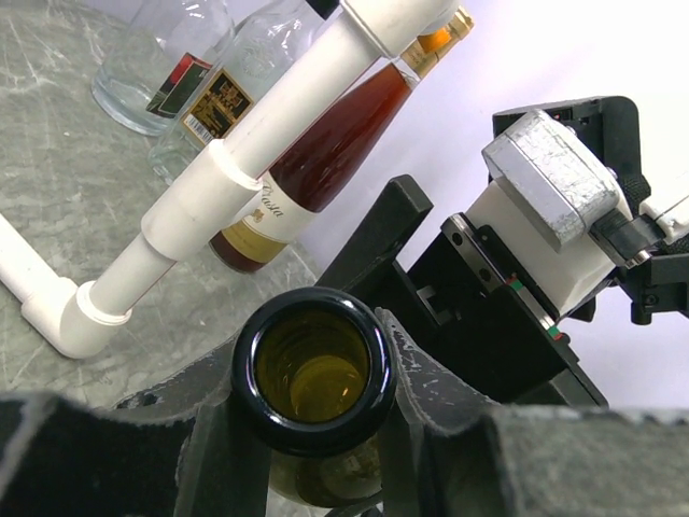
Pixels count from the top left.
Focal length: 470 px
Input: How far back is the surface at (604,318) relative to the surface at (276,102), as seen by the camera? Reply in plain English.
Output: Relative to the camera, the surface at (604,318) is deeper than the surface at (276,102) by 351 mm.
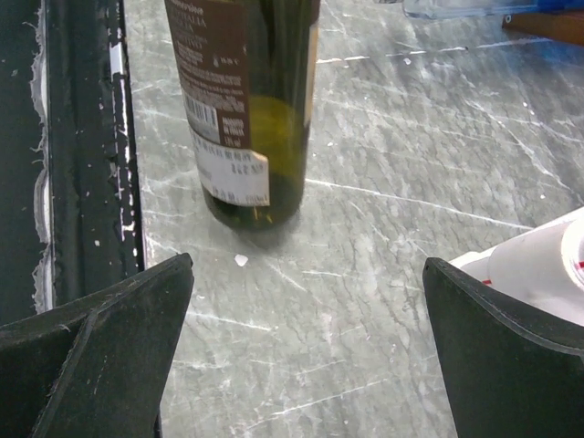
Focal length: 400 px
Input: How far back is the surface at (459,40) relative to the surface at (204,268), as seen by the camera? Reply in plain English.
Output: Relative to the camera, the surface at (459,40) is deeper than the surface at (204,268) by 66 mm.
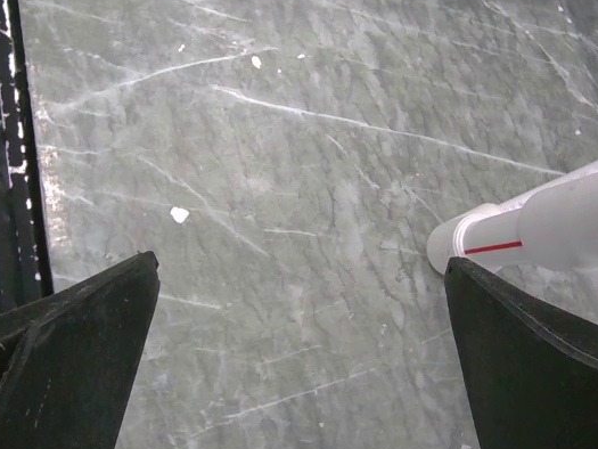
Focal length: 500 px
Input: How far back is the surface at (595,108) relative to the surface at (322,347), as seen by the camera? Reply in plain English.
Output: Relative to the camera, the surface at (595,108) is deeper than the surface at (322,347) by 48 mm.
